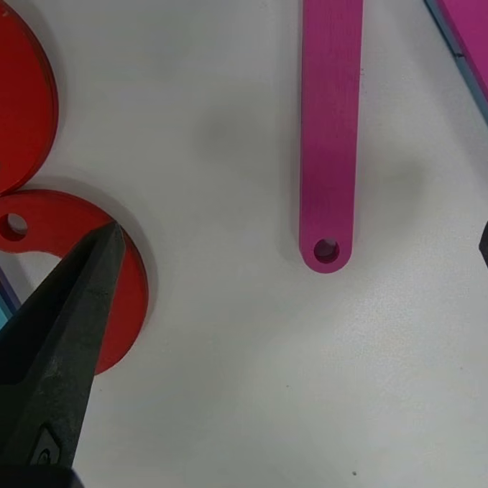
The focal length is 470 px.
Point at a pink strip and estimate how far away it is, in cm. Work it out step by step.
Location: (330, 76)
Edges: (301, 135), (356, 136)
Apparent span = sqrt((356 - 301)^2 + (136 - 135)^2) = 55 px
Actual span: about 1.8 cm
Depth = focal length * actual span / apparent span = 470 * 1.8 / 55 = 15.4 cm
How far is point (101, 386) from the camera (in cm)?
18.4
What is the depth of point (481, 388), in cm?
18.8
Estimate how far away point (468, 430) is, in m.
0.19
